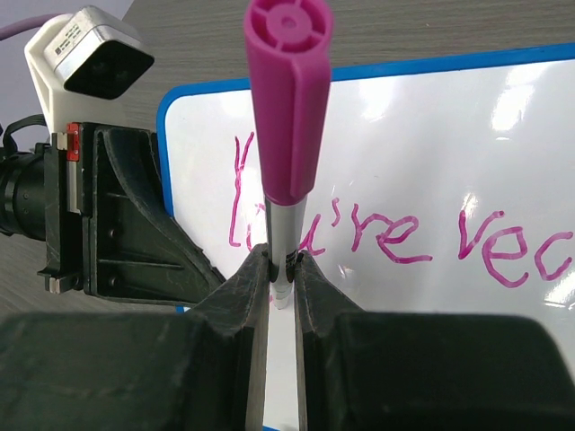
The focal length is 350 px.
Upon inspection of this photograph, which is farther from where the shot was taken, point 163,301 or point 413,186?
point 163,301

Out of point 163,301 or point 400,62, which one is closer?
point 400,62

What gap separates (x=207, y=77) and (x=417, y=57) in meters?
0.252

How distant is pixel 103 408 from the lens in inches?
1.17

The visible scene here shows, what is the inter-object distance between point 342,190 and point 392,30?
266 millimetres

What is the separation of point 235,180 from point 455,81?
0.113 metres

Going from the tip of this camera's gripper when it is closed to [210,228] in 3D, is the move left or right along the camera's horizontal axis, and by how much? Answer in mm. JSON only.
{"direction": "left", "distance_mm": 42}

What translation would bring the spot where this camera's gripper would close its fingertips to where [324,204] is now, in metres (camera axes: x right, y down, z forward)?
(0.020, -0.023, 0.025)

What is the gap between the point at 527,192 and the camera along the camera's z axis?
0.453 ft

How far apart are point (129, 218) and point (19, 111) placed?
19.87 inches

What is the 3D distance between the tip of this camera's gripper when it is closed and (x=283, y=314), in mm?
65

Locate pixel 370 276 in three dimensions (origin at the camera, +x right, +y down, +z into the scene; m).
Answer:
(0.040, 0.030, 0.173)

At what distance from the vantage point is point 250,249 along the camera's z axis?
0.193 m

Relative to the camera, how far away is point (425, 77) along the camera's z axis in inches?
5.65

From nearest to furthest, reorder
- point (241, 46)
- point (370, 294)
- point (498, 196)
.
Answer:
point (498, 196)
point (370, 294)
point (241, 46)

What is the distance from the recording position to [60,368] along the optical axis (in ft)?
0.103

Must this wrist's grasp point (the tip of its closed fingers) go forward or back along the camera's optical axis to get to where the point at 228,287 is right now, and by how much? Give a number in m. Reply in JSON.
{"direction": "back", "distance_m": 0.050}

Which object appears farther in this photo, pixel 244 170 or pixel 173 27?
pixel 173 27

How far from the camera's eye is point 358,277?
0.579 feet

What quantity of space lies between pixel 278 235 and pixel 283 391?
15.5cm

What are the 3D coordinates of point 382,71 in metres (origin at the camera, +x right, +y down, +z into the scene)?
(0.040, -0.061, 0.149)

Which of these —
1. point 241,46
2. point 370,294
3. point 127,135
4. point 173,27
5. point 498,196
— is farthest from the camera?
point 173,27

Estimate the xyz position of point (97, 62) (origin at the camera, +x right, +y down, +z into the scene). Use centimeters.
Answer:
(-10.0, -8.0, 18.2)

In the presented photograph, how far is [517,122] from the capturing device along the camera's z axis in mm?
135

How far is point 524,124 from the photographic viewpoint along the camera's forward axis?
134 mm

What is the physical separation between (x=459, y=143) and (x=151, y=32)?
55.0 cm

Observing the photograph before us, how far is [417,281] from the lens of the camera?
0.164 m
